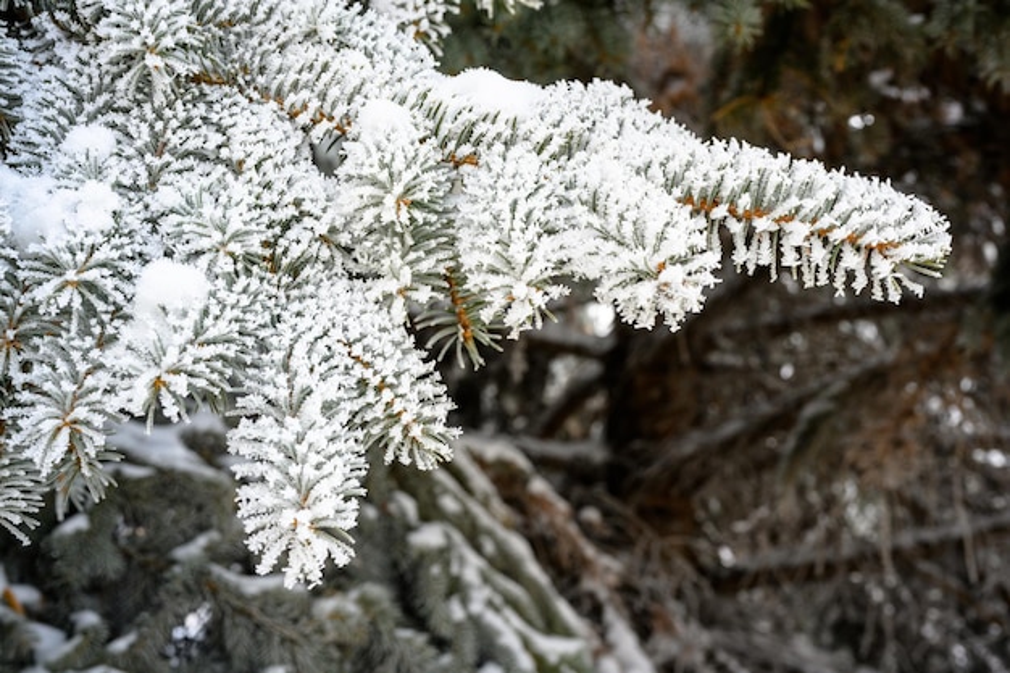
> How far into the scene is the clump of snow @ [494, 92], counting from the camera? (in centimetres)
79 cm
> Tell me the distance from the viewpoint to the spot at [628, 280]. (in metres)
0.72 m
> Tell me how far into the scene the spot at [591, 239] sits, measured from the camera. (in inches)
29 in
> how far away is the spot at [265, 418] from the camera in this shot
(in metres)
0.72 m
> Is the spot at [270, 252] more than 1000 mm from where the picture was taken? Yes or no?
No
